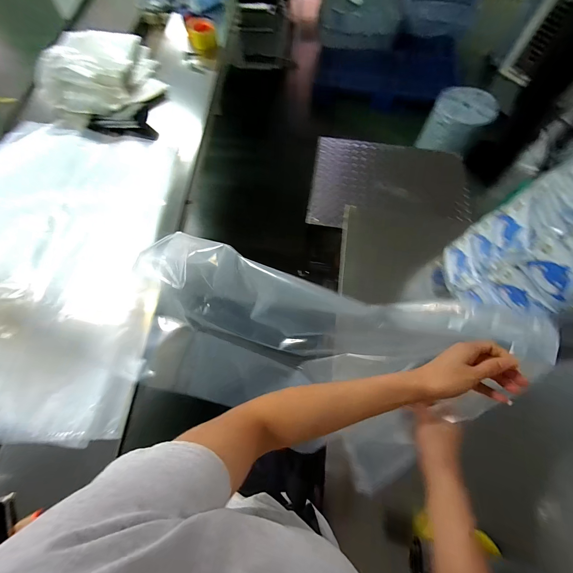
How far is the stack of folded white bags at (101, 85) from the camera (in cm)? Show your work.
Endpoints: (34, 85), (167, 85)
Physical size ≈ 39.1 cm
Size in pixels = 167 - 34 = 133 px
Focal length ≈ 270 px
Distance from the camera = focal length * physical size / size in pixels = 270 * 39.1 / 133 = 79.4 cm
